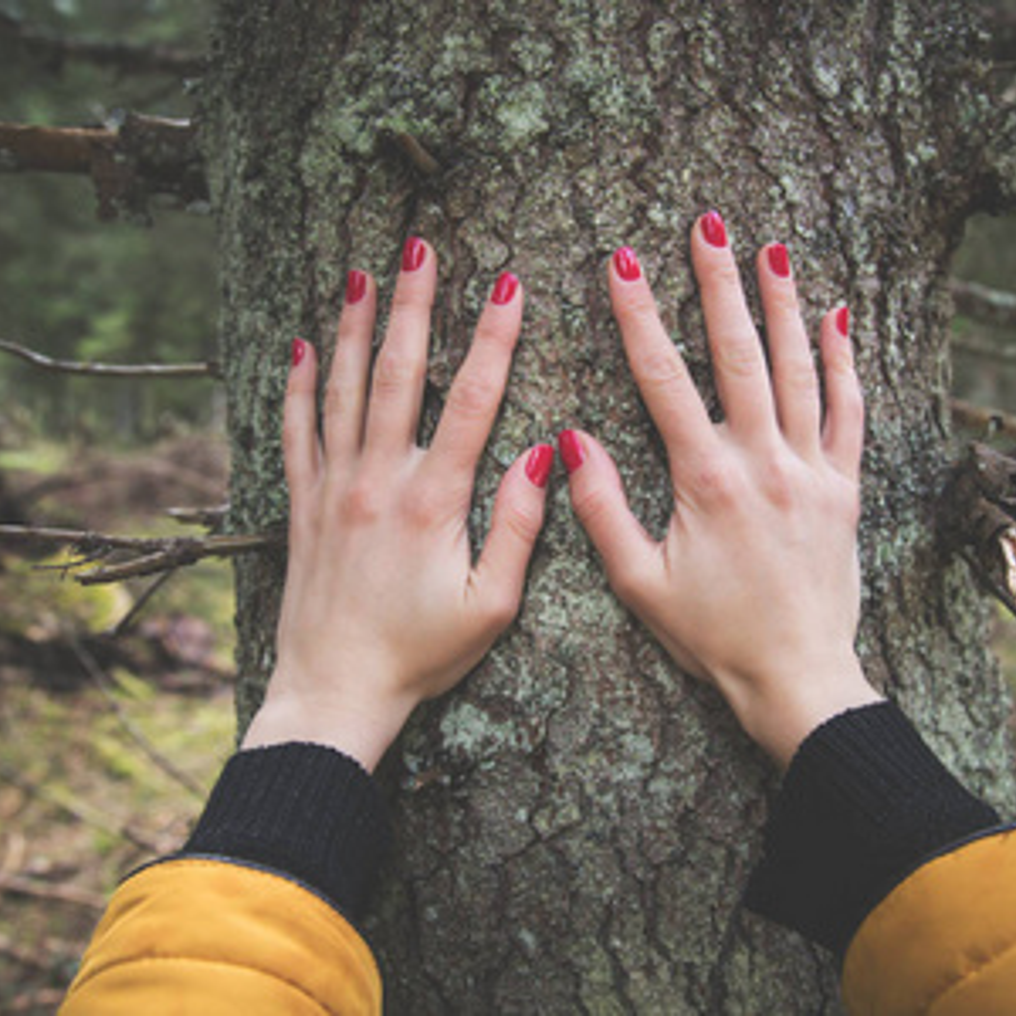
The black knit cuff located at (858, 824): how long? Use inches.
3.1

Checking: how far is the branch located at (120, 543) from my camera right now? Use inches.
12.6

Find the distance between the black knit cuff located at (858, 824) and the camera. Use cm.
30.4

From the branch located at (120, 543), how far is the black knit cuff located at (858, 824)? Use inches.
10.8

